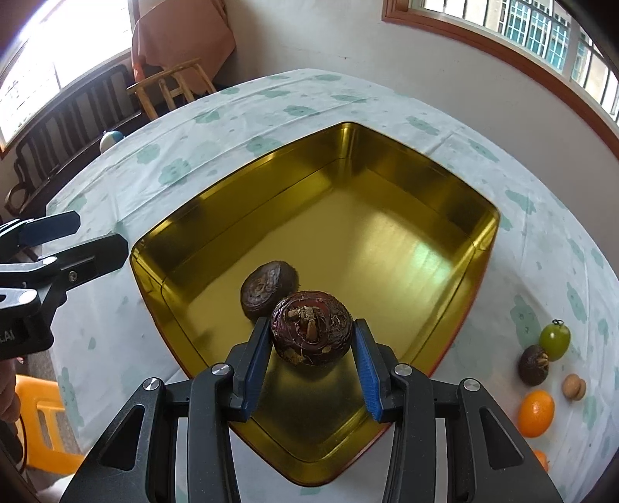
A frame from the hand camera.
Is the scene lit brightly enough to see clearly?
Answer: Yes, bright daylight
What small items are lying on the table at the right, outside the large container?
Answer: Green, dark and orange fruits or vegetables, and a small brown nut-like item
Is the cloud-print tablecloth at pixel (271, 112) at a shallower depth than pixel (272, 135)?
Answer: No.
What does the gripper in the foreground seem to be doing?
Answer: It seems to be picking up or placing a round, dark brown object over the tray.
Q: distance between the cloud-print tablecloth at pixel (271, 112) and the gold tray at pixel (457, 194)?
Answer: 11.6 inches.
